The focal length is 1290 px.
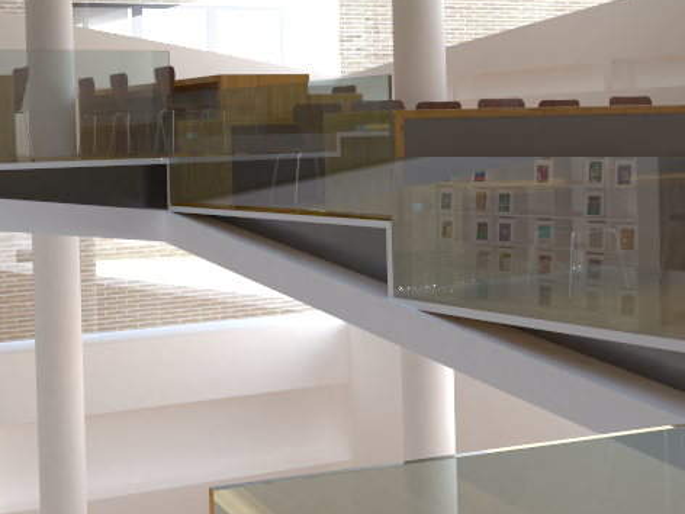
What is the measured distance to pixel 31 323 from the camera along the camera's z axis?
44.3ft

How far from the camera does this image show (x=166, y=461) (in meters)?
14.7

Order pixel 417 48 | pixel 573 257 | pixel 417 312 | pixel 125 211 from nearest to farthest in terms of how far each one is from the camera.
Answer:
pixel 573 257
pixel 417 312
pixel 125 211
pixel 417 48

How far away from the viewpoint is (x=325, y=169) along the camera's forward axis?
7556 mm

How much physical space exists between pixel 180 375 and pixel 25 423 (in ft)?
5.75

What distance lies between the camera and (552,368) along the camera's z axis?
6146 mm

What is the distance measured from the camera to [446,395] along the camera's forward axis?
10823mm

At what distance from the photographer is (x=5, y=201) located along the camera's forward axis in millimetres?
8545

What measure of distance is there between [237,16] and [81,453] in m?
5.45

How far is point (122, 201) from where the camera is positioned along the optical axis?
9253mm

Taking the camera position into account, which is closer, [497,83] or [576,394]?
[576,394]

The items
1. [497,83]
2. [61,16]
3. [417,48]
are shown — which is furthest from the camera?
[497,83]

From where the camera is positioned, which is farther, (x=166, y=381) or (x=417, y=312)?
(x=166, y=381)

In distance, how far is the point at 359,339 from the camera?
15095 millimetres

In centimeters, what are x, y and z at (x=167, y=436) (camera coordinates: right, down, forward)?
(-198, 202, 1464)

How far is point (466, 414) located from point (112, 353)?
3.77m

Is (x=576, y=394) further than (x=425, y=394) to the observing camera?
No

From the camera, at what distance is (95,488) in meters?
14.2

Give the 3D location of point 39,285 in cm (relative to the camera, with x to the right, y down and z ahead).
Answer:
(-273, 26, 1148)

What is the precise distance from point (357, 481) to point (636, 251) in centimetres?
334

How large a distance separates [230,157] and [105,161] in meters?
1.02

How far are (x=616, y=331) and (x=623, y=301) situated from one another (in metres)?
0.14

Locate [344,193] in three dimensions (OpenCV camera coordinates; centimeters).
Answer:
(1, -36, 742)
